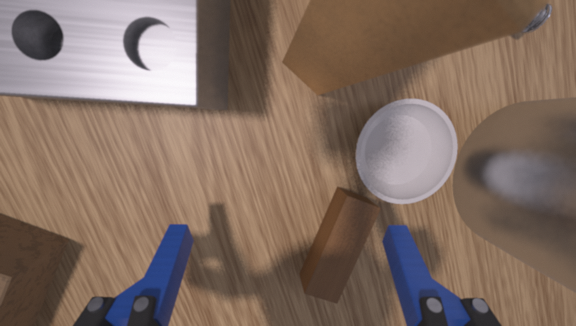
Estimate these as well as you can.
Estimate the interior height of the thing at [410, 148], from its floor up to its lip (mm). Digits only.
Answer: 10
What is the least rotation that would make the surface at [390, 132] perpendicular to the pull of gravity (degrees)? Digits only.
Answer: 0
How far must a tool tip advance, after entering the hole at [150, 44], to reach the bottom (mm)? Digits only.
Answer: 6
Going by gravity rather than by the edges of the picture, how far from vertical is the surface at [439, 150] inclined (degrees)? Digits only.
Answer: 38
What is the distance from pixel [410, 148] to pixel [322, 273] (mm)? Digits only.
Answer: 87
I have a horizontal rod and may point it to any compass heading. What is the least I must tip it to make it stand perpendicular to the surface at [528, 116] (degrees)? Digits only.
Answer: 1
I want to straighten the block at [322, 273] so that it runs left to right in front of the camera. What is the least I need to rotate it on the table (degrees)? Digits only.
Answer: 68
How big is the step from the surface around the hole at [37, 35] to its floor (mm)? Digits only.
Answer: 13
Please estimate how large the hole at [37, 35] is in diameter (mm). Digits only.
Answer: 12
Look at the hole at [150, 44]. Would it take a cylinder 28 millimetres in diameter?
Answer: no
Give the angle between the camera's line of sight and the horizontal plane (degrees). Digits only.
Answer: 78
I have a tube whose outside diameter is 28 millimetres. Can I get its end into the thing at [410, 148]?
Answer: yes
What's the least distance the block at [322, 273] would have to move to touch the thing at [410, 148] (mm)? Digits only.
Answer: 4
